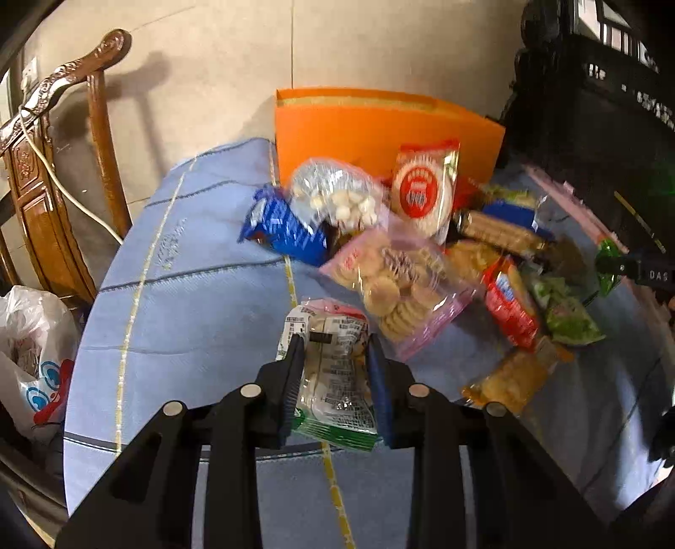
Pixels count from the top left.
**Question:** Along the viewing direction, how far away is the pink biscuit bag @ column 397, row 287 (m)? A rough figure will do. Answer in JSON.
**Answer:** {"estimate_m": 0.18}

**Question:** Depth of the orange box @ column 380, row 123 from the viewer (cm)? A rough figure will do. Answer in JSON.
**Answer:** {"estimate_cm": 26}

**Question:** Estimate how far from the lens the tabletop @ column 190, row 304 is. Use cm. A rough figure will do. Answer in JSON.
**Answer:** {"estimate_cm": 20}

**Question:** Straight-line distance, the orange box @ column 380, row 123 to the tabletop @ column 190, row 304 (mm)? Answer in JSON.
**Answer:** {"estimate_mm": 277}

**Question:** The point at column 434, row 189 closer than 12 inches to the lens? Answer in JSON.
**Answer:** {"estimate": true}

